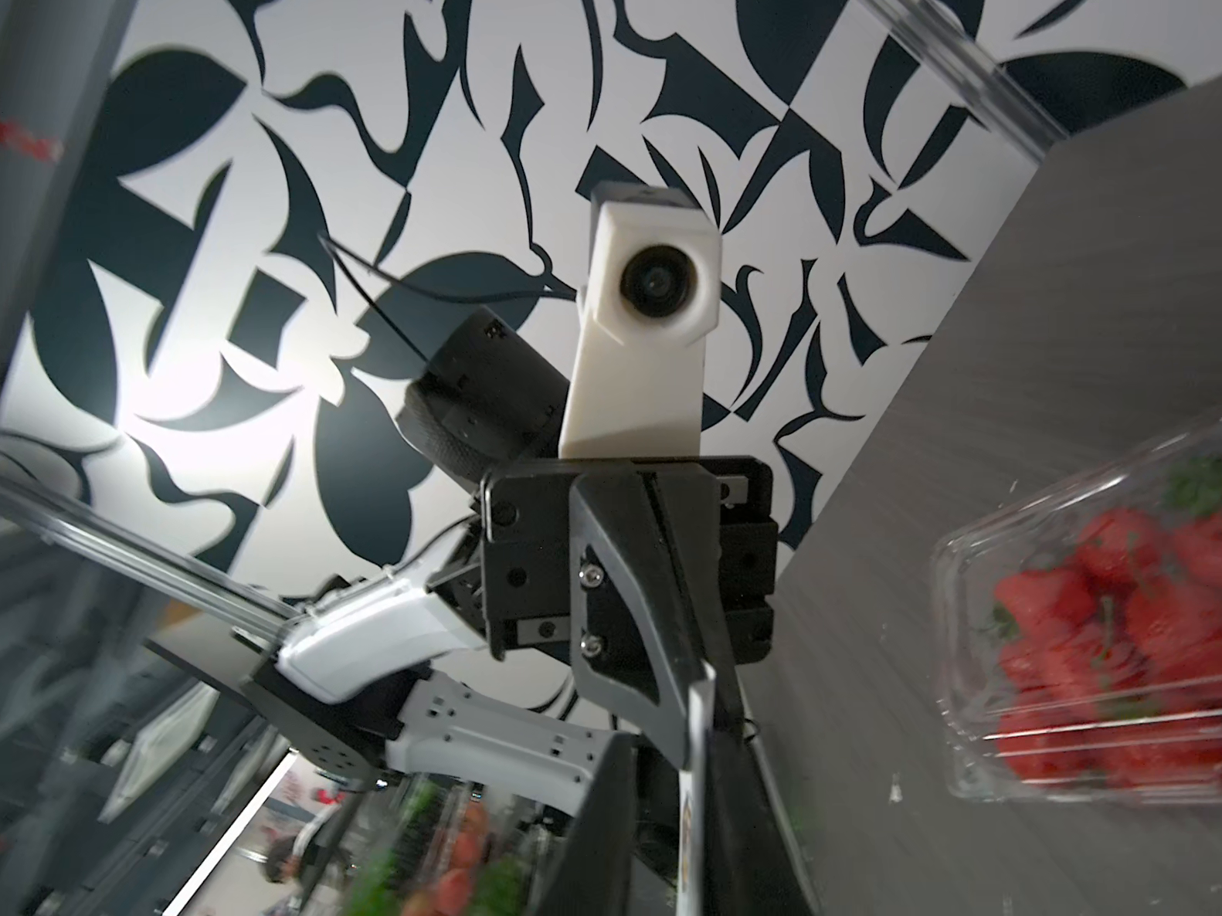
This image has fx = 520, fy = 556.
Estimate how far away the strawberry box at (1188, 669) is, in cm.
22.6
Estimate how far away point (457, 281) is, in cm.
62.8
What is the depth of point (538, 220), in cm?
62.4
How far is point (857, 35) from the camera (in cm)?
62.0
